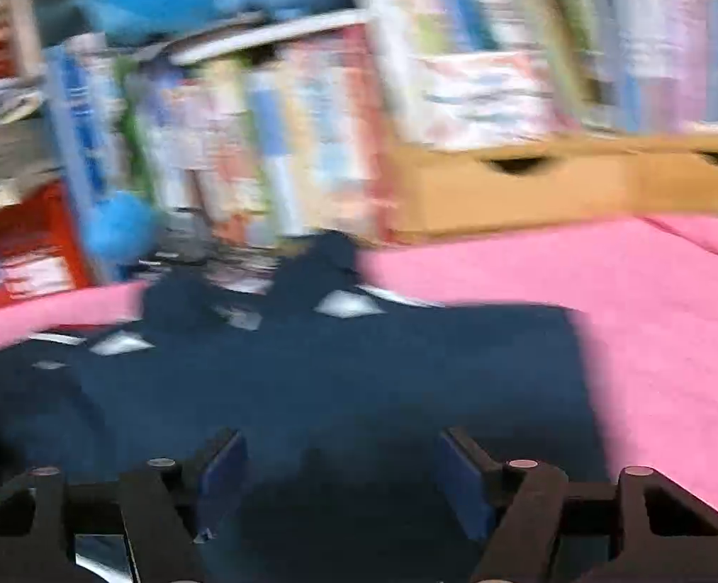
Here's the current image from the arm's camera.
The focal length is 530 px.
Q: Range to pixel 87,59 (cm)? Tell me briefly.
A: Its depth is about 47.4 cm.
Q: Depth to the jacket at 332,364, please. In cm, please. Tell me briefly.
A: 30.8 cm, roughly.
Q: Say the depth of pixel 247,329. In cm, please. Tell me briefly.
A: That's 36.7 cm.
Q: Along the viewing direction, how far away is pixel 344,34 (cm)? Tell me briefly.
A: Somewhere near 49.0 cm.
Q: Pixel 6,88 or pixel 76,405, farther from camera? Tell me briefly.
A: Pixel 6,88, I'd say.
Q: depth from camera for pixel 613,240
In cm, please. Tell me briefly.
A: 46.2 cm, roughly.
Q: Camera-to-pixel 591,1 range (cm)? Tell me briefly.
A: The depth is 46.3 cm.
